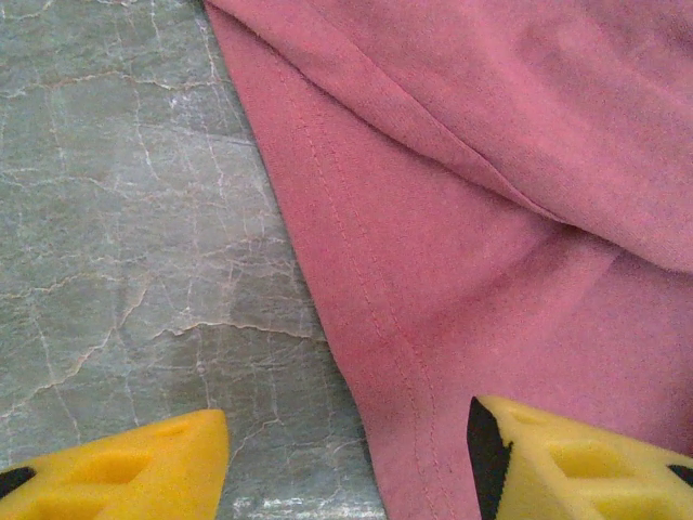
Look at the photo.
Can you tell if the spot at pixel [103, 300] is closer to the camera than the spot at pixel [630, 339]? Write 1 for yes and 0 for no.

1

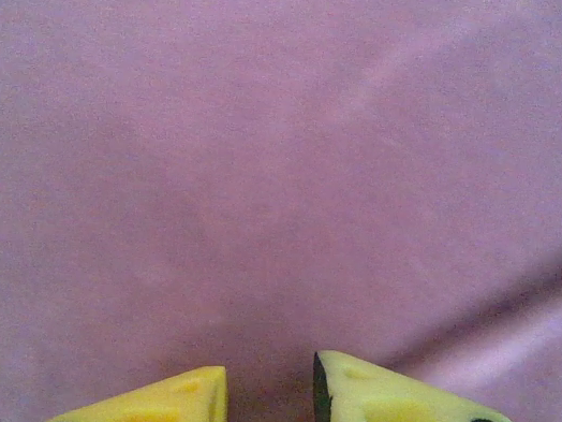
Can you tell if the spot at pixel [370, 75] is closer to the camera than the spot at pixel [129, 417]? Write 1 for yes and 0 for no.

0

